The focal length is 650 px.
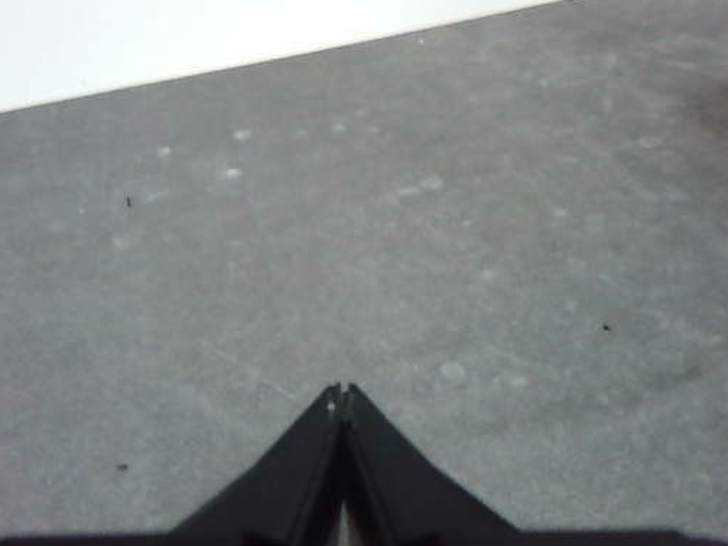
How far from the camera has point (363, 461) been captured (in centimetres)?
9.8

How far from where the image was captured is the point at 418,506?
8.5cm

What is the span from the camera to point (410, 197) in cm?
42.6

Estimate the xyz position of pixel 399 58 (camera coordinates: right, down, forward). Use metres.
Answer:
(0.036, -0.219, 0.671)

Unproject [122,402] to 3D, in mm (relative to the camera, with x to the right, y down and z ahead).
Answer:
(-109, 58, 292)

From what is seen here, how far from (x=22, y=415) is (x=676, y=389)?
0.920ft

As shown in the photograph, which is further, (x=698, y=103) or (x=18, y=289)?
(x=698, y=103)

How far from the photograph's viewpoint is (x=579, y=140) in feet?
1.540

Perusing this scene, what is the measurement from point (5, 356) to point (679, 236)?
35.7 centimetres

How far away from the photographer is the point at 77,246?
0.414 m

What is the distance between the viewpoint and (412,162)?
0.467m

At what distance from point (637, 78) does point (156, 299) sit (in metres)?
0.431

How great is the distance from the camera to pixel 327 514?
0.108 m

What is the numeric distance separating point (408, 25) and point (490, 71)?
0.608 ft

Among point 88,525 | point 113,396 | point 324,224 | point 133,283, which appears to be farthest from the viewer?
point 324,224

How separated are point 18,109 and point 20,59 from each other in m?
0.049

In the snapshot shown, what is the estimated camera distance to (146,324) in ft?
1.110

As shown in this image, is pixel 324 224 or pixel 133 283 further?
pixel 324 224

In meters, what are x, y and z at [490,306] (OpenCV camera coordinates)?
(0.062, 0.017, 0.324)

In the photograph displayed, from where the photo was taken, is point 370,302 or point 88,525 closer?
point 88,525

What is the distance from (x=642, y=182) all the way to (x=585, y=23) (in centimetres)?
35.7

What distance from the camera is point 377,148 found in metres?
0.495

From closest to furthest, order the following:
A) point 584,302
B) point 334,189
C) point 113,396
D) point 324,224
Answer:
point 113,396, point 584,302, point 324,224, point 334,189
